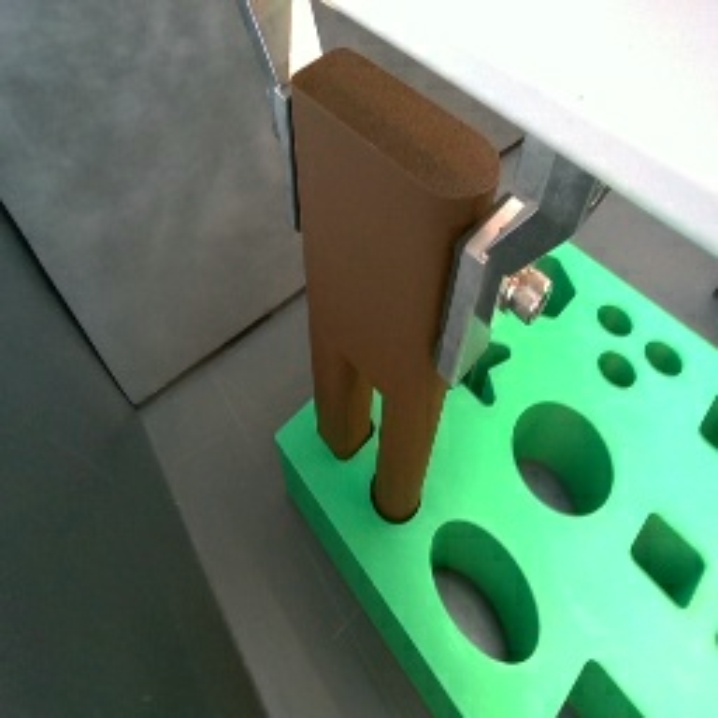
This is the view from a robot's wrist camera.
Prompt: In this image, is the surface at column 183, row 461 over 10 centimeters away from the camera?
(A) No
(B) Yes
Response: B

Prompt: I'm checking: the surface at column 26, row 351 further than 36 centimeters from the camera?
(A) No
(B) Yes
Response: A

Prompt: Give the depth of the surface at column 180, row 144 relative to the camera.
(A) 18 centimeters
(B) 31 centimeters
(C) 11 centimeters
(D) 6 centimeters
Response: B

